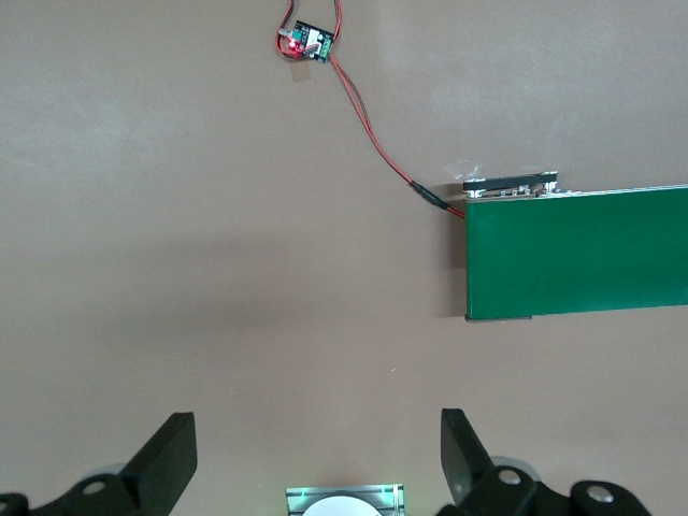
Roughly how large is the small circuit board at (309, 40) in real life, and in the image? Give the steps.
Physical size: about 4.8 cm
Edge pixels: (292, 34), (329, 48)
Size in the image = sqrt((329 - 292)^2 + (48 - 34)^2) = 40 px
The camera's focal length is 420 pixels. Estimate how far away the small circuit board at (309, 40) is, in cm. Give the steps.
Depth = focal length * physical size / size in the image = 420 * 4.8 / 40 = 50.4 cm
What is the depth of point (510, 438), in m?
0.65
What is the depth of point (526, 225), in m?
0.50
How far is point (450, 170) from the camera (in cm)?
55.1
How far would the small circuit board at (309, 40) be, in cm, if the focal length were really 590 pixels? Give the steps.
Depth = focal length * physical size / size in the image = 590 * 4.8 / 40 = 70.8 cm
